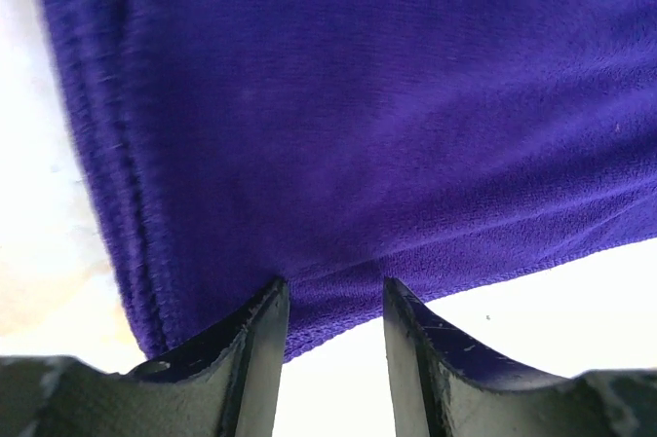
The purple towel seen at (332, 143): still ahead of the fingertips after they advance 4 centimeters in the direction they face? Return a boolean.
False
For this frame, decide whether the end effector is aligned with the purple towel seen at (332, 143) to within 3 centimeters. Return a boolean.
False
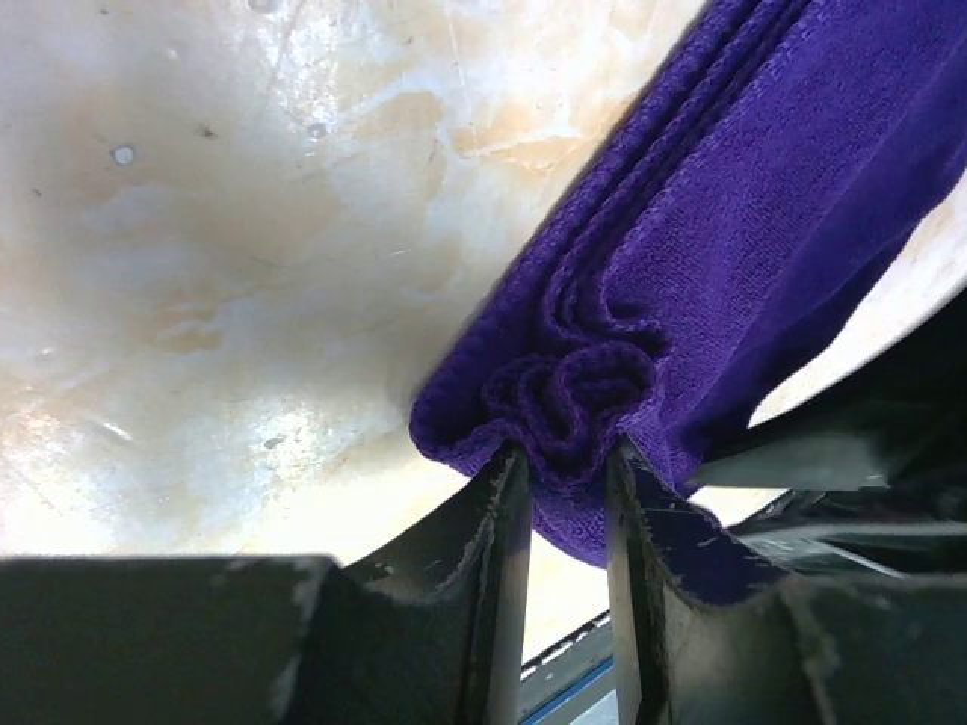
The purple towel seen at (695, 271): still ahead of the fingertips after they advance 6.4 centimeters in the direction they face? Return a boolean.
False
